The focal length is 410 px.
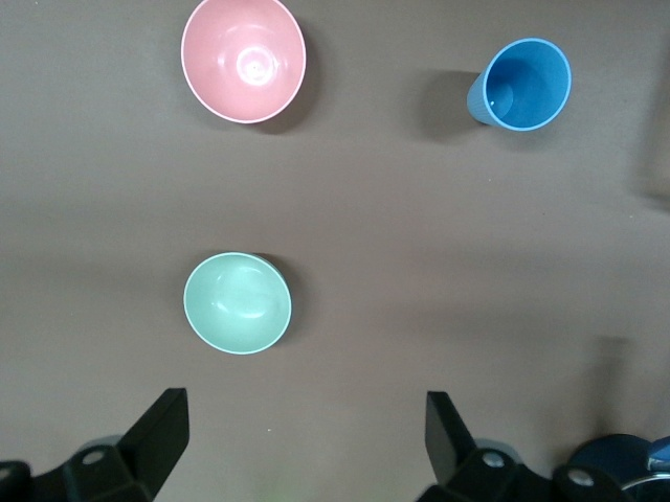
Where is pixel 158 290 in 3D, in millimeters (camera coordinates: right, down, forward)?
(-248, 52, 559)

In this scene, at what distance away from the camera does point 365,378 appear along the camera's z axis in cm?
57.6

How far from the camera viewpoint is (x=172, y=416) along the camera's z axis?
135 millimetres

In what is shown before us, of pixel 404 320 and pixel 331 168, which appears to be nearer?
pixel 331 168

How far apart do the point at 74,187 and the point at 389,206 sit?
1.353 ft

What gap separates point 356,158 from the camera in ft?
1.656

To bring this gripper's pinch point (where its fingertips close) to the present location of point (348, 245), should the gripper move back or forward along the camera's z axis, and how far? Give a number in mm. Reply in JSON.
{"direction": "forward", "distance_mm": 368}

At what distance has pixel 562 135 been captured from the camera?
48.9 centimetres

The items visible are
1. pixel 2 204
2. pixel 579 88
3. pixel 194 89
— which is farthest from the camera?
pixel 2 204

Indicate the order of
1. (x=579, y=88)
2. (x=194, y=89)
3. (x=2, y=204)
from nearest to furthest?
1. (x=194, y=89)
2. (x=579, y=88)
3. (x=2, y=204)

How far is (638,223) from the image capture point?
0.510m

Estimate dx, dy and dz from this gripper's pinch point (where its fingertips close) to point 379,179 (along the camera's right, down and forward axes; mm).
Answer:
(63, -152, 346)

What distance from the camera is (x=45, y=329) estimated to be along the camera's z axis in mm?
578

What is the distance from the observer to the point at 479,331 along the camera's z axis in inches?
21.73

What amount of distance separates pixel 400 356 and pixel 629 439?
343 millimetres

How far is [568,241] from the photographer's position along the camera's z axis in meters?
0.519

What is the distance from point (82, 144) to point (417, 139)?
42.5 centimetres

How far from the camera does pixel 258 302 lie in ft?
1.814

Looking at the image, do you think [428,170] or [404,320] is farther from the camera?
[404,320]

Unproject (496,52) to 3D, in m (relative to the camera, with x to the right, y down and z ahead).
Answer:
(0.186, -0.234, 0.470)

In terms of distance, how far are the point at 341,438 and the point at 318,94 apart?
48.3cm

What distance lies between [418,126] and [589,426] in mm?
493

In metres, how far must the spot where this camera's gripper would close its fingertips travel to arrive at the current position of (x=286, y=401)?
0.460

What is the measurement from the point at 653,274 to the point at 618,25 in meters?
0.310

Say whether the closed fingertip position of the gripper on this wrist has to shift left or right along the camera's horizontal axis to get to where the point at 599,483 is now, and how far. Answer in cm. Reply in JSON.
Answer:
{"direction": "right", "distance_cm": 7.1}

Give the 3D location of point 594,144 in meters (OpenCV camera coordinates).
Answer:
(0.313, -0.132, 0.490)

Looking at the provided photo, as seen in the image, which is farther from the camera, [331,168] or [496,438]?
[496,438]
